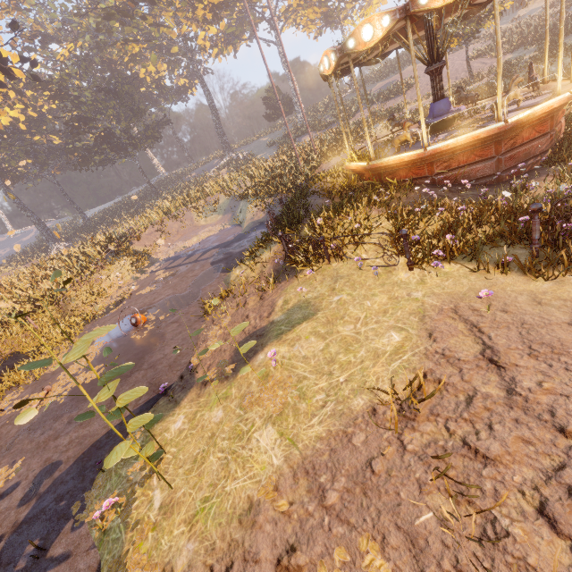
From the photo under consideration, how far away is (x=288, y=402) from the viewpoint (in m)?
4.29

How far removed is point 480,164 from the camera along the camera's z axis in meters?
8.92

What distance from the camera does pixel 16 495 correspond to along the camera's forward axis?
5.46m

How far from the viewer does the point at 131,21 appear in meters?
36.0

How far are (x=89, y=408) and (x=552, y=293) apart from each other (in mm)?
9628

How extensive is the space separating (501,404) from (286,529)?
8.71ft

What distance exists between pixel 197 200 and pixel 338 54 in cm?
1837

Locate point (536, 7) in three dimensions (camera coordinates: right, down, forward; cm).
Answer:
(2524, -2803, 2880)

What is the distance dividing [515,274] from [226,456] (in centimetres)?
540

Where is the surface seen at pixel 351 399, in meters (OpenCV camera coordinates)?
(0.89, 1.55, 3.89)

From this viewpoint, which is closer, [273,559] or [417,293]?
[273,559]

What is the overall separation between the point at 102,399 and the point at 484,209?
25.3ft

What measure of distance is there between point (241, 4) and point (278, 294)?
5826 cm

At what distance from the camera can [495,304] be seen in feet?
14.4

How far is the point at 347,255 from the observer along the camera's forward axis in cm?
716

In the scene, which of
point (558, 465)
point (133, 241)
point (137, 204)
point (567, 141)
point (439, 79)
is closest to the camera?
point (558, 465)

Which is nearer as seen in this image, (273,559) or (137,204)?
(273,559)

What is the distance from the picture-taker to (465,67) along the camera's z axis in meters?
25.7

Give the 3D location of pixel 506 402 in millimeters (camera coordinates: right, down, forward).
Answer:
(2415, 1278, 3135)

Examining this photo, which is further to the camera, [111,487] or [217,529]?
[111,487]

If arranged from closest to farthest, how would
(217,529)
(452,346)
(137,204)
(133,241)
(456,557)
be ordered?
1. (456,557)
2. (217,529)
3. (452,346)
4. (133,241)
5. (137,204)

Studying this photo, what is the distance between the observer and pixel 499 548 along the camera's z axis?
7.40 feet

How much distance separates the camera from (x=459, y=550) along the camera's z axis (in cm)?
233
